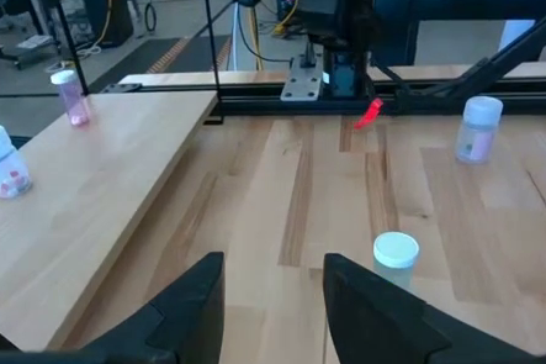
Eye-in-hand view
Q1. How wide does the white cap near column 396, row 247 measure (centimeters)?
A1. 2.6 centimeters

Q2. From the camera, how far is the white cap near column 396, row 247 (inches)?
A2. 9.6 inches

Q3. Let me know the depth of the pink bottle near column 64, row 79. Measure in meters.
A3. 0.456 meters

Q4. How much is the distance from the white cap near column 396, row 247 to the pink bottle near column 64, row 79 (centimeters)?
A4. 40.1 centimeters

